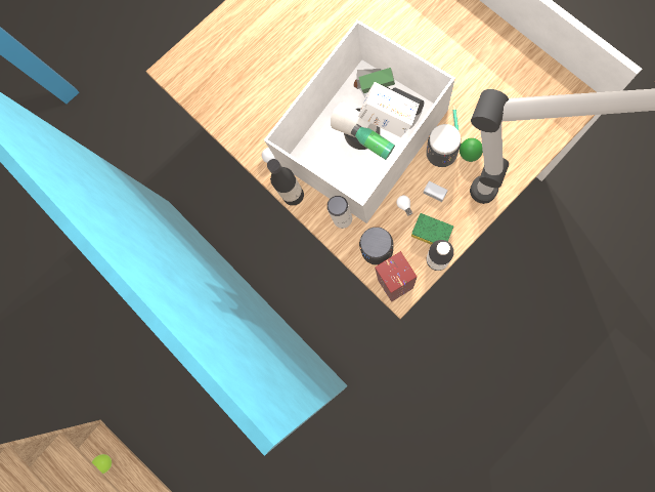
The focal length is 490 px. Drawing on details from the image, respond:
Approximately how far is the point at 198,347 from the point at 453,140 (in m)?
0.803

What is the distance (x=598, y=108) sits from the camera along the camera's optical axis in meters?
0.914

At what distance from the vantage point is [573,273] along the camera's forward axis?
1858mm

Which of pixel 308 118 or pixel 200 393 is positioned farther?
pixel 200 393

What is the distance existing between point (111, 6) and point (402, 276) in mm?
2112

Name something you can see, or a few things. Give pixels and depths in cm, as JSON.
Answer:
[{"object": "box", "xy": [388, 110], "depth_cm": 118.1}, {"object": "sponge", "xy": [431, 230], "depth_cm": 127.0}, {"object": "jar", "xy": [443, 146], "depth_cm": 124.2}]

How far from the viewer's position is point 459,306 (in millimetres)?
1892

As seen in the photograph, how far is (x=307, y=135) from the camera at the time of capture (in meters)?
1.404

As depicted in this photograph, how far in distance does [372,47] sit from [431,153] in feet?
1.100

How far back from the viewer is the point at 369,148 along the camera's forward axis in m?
1.219

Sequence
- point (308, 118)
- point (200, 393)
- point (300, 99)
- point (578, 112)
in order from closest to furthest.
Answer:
1. point (578, 112)
2. point (300, 99)
3. point (308, 118)
4. point (200, 393)

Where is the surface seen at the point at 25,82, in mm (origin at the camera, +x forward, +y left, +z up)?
(2354, 1360, 739)

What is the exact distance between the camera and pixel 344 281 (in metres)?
1.974

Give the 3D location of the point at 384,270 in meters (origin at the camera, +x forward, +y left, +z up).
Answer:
(1.079, -0.127, -0.053)

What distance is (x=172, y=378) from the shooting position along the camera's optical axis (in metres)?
1.988

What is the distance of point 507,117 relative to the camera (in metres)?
0.903

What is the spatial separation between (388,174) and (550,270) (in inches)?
40.34

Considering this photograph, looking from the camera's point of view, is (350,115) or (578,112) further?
(350,115)
